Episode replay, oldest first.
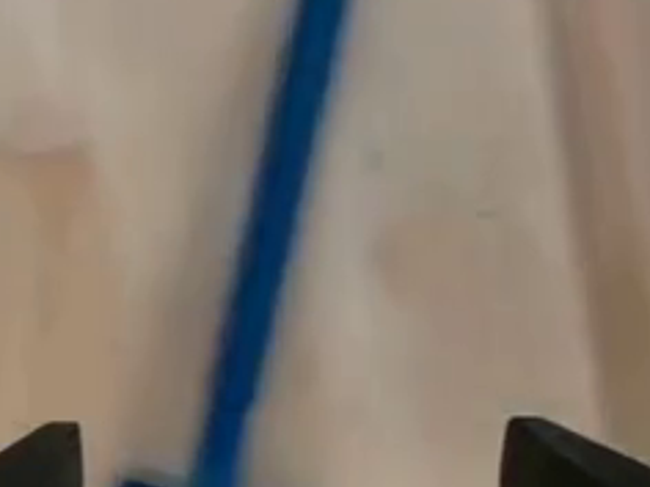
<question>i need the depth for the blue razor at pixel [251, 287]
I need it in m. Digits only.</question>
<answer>0.174</answer>
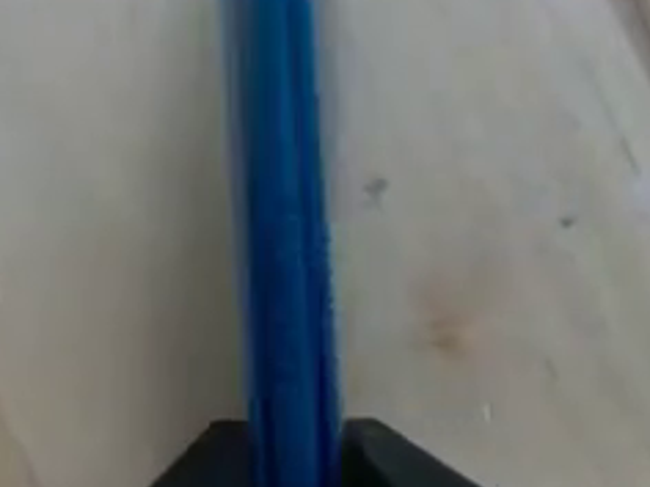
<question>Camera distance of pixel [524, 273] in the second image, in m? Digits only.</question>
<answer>0.107</answer>
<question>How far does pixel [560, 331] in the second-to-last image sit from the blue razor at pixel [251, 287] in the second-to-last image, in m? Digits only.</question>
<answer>0.059</answer>
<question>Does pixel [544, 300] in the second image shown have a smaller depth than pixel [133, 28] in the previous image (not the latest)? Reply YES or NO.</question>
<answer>YES</answer>
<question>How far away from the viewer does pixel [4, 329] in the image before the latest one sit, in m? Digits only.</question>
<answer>0.179</answer>
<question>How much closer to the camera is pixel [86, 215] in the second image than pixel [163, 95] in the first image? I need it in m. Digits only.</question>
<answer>0.071</answer>
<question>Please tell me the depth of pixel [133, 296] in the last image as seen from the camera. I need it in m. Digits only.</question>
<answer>0.106</answer>
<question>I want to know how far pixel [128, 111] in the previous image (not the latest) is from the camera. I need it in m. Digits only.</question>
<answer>0.177</answer>
